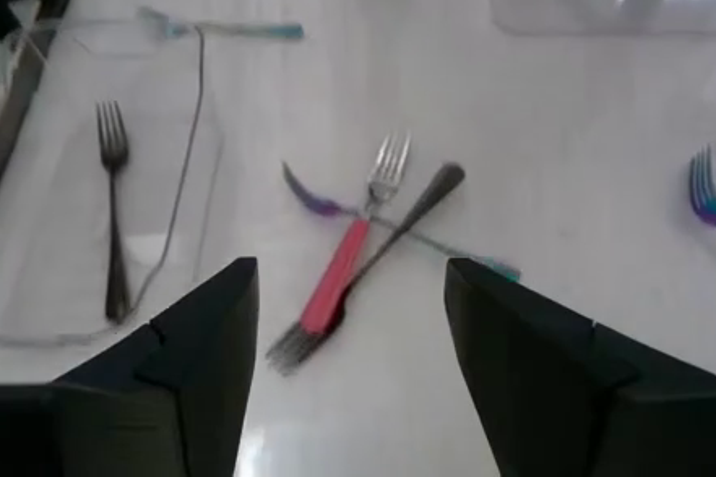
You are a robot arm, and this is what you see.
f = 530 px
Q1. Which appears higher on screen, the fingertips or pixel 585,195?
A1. pixel 585,195

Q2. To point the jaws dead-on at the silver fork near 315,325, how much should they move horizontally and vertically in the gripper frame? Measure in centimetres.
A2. 0.2 cm to the left / 16.1 cm down

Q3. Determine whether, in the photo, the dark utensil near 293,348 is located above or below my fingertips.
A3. below

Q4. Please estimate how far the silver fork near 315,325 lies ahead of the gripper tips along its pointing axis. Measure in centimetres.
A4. approx. 22.0 cm

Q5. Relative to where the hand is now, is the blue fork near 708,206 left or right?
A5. right

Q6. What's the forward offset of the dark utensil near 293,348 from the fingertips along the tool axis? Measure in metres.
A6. approx. 0.235 m

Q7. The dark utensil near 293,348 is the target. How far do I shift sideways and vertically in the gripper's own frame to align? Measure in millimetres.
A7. 19 mm to the left / 191 mm down

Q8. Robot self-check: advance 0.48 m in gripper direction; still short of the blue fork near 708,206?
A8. nope

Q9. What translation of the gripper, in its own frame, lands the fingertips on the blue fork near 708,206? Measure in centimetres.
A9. 31.9 cm to the right / 10.2 cm down / 29.8 cm forward

